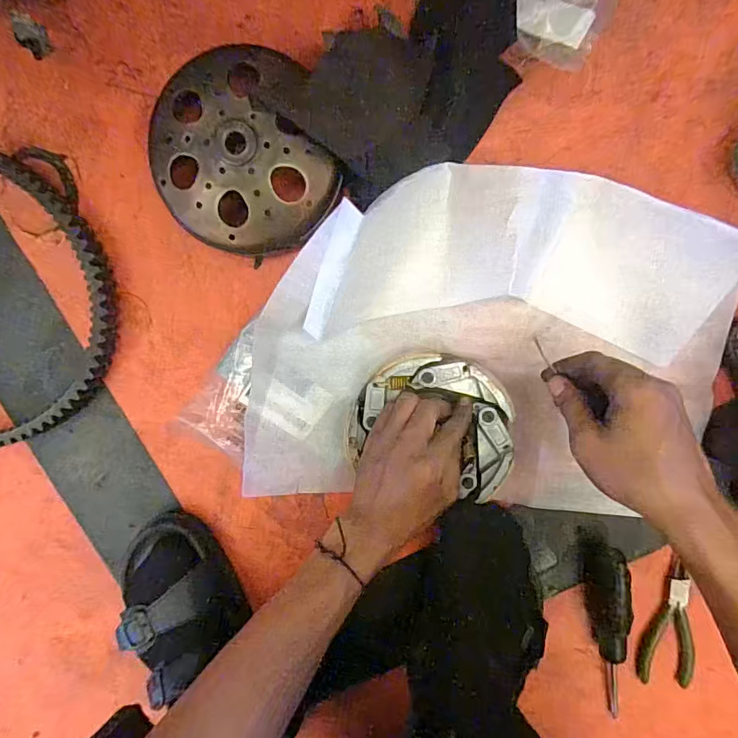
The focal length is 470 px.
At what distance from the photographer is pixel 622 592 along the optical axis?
414mm

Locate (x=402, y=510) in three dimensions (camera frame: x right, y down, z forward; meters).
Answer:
(0.025, 0.106, 0.350)

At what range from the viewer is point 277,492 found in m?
0.41

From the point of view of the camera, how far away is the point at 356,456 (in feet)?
1.29

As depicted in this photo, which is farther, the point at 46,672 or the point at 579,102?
the point at 46,672

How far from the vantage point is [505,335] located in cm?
40.8

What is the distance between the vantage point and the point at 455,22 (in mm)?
366

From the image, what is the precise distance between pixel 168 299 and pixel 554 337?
34.7 centimetres

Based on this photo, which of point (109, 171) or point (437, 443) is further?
point (109, 171)

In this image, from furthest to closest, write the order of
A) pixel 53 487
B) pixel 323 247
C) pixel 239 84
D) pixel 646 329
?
pixel 53 487 → pixel 646 329 → pixel 239 84 → pixel 323 247

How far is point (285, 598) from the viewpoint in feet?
1.06

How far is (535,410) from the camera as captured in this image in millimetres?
415

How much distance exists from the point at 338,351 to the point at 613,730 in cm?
46.0

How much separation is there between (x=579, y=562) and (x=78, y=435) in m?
0.48

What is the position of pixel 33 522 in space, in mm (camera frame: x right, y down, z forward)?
(-336, 154, 467)

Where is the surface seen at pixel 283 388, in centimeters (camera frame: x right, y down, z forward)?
(-7.5, 1.7, 40.9)

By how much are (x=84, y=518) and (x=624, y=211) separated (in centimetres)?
56.7

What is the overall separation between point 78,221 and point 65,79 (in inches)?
5.15

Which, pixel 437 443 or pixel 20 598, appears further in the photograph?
pixel 20 598

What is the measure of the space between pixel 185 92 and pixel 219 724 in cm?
43.3

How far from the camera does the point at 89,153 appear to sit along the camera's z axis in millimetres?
413

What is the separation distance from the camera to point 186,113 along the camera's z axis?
0.35 m

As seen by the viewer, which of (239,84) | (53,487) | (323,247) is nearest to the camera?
(323,247)
